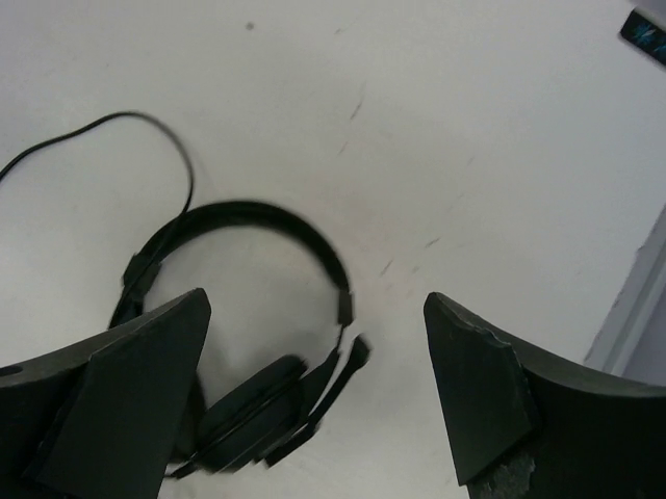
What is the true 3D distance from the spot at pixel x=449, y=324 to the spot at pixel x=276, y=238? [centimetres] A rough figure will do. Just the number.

22

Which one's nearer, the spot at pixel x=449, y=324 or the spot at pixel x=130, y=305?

spot at pixel x=449, y=324

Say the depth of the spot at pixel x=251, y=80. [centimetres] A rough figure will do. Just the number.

33

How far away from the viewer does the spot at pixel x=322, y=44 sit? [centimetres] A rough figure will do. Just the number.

34

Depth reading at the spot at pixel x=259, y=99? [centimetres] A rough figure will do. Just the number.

33

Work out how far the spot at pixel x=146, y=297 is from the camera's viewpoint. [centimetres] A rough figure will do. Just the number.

31

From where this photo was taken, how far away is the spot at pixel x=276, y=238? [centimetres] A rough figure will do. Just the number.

33

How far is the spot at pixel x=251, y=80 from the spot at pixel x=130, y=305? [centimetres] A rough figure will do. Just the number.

20

